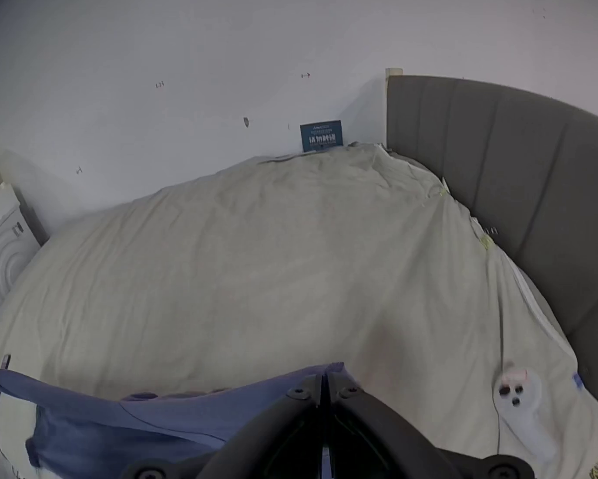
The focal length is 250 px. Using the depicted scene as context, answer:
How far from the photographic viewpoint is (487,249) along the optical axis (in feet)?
1.139

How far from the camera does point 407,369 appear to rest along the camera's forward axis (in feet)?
0.826

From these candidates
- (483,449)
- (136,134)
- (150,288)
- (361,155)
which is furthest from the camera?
(136,134)

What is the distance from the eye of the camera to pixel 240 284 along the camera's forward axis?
425 mm

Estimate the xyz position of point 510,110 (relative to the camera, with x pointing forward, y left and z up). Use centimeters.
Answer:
(27.2, -33.6, 23.1)

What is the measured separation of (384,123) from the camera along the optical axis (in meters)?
1.009

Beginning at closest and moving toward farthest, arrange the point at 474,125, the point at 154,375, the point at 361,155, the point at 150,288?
the point at 154,375 < the point at 474,125 < the point at 150,288 < the point at 361,155

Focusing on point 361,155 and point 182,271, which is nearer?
point 182,271

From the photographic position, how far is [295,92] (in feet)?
3.056

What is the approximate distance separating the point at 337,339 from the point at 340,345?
0.011 m

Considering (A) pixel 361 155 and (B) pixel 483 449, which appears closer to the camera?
(B) pixel 483 449

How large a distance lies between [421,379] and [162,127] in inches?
49.49

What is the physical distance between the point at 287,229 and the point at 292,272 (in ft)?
0.440

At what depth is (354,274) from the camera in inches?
15.25

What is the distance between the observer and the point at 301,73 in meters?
0.886

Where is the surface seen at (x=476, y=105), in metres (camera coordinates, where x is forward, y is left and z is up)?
(0.360, -0.336, 0.280)

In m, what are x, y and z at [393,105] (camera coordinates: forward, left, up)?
(0.803, -0.334, 0.515)

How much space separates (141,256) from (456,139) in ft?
2.688

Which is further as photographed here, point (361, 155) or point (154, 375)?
point (361, 155)

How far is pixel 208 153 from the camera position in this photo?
1056 millimetres

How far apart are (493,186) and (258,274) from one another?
0.466 m

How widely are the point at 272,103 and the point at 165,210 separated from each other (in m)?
0.599

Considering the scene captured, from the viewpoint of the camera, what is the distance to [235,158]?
42.64 inches
